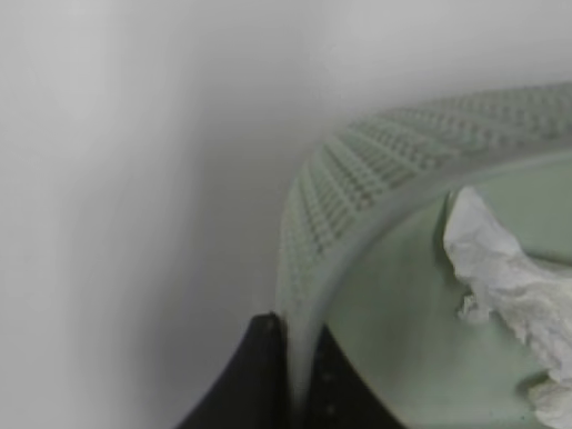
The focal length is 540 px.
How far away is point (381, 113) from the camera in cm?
21.4

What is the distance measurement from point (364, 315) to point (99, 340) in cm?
11.2

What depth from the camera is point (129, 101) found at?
203 mm

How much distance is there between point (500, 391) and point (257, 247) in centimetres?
11.5

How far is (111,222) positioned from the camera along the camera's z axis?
0.215m

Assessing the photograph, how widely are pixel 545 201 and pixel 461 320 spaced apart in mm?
54

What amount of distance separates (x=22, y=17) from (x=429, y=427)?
21.6 cm

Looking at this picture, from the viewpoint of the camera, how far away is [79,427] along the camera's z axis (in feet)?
0.787

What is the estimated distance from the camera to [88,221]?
8.42 inches

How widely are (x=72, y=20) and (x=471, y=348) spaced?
0.193 m

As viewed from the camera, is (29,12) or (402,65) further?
(402,65)

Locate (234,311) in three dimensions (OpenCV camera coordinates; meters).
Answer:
(-0.022, 0.042, 0.233)

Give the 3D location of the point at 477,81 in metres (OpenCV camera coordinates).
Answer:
(0.075, -0.052, 0.217)

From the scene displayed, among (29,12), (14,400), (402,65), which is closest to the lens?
(29,12)

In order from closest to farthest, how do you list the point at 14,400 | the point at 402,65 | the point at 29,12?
the point at 29,12 → the point at 402,65 → the point at 14,400

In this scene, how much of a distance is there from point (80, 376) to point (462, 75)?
0.657 feet

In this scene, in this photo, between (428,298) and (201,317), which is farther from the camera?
(201,317)

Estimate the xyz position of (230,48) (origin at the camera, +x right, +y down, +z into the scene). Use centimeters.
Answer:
(-2.1, -6.2, 20.2)

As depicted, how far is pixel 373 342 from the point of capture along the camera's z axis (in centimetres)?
20.9

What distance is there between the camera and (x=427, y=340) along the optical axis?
0.214 metres

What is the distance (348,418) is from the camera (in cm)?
7.9

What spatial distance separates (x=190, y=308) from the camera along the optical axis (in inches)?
9.04

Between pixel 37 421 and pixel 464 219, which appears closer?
pixel 464 219
